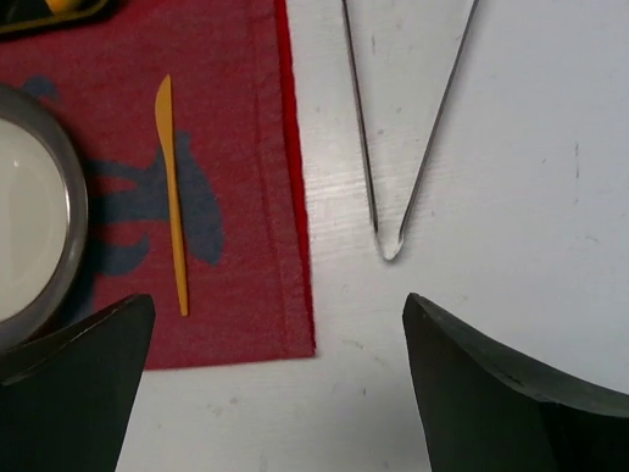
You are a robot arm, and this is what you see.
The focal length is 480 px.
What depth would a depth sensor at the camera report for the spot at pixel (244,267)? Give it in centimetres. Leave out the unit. 36.3
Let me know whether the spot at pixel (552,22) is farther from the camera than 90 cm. no
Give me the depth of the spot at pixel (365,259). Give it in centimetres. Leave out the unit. 36.0
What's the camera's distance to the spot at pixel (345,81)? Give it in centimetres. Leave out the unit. 37.2
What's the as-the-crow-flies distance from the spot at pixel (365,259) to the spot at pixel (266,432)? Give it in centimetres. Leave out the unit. 15.2
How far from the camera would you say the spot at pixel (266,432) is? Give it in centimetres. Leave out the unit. 35.9
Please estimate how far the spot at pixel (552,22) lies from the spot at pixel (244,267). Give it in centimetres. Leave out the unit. 29.2
